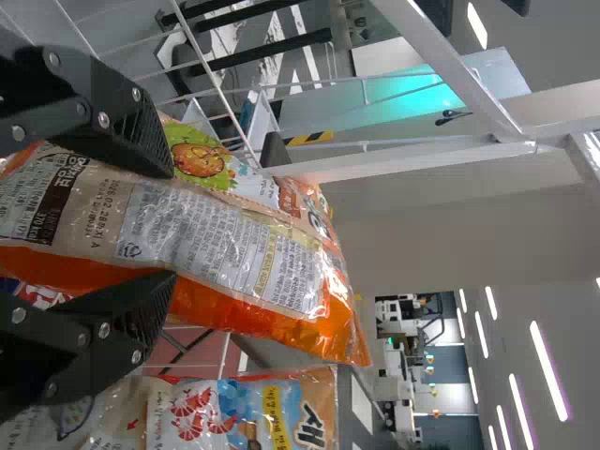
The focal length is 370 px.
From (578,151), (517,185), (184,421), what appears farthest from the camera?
(517,185)

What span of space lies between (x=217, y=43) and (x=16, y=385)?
9.187 ft

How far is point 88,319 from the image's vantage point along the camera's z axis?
11.0 centimetres

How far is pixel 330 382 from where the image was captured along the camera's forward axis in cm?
18.2

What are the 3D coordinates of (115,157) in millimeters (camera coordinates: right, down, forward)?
(-76, -26, 148)

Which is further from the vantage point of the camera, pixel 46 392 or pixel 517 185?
pixel 517 185

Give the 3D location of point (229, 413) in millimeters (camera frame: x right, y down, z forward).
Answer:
(-31, 80, 153)

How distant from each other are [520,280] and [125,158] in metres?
2.049

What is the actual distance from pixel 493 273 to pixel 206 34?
7.294 feet

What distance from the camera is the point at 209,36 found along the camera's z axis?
2.417 metres

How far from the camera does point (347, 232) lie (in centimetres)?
182.0

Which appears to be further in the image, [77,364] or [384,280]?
[384,280]

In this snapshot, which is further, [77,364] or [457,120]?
[457,120]

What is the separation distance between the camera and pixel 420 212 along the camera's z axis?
1673 millimetres

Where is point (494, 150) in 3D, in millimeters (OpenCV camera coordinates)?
(144, -55, 278)

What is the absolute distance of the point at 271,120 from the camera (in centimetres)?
207.0

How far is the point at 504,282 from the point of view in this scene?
184.2 centimetres

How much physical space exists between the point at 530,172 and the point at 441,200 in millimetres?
375

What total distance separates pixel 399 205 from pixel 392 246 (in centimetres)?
23.5

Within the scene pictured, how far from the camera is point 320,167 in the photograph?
0.314 m

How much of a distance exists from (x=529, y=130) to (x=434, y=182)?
4.799ft

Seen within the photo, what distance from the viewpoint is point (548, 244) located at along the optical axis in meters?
1.650

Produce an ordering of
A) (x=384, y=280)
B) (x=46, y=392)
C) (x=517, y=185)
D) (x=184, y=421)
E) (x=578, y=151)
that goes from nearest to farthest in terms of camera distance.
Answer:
(x=46, y=392)
(x=184, y=421)
(x=578, y=151)
(x=517, y=185)
(x=384, y=280)
